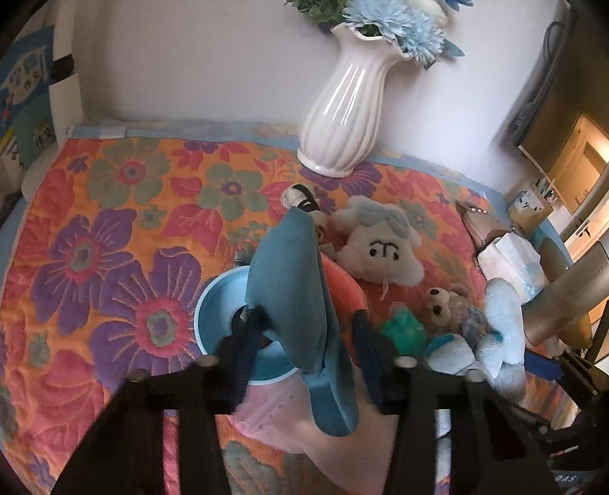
Seen from the camera, which is farther off, the white cloud toy or point (184, 359)? white cloud toy
which is nearer, point (451, 306) or point (468, 270) point (451, 306)
Check if point (439, 118) is closer to camera than the small bear at (446, 305). nope
